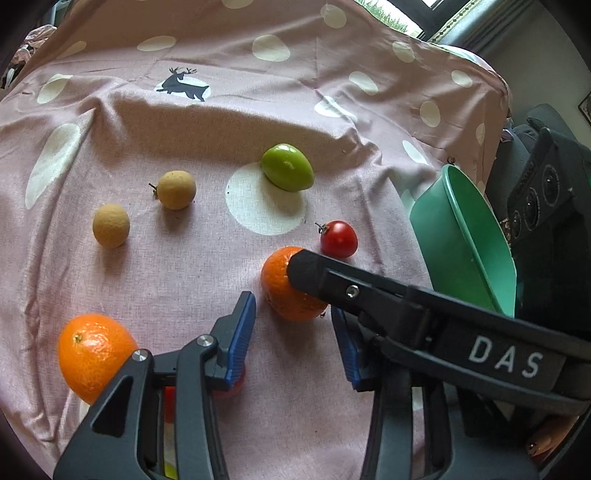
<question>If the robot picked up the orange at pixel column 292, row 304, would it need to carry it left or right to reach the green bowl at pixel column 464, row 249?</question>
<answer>right</answer>
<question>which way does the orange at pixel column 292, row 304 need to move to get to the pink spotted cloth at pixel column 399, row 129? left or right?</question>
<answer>right</answer>
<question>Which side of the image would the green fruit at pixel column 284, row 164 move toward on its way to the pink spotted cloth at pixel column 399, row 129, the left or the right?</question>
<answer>right</answer>
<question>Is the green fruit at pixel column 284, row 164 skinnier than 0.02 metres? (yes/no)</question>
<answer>no</answer>
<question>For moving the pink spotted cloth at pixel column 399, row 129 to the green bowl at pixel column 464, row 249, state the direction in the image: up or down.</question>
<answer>down</answer>
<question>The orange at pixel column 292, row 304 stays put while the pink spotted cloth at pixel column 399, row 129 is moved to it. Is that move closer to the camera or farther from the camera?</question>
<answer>closer</answer>
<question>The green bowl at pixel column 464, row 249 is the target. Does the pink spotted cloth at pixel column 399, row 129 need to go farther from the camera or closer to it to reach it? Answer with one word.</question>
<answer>closer</answer>
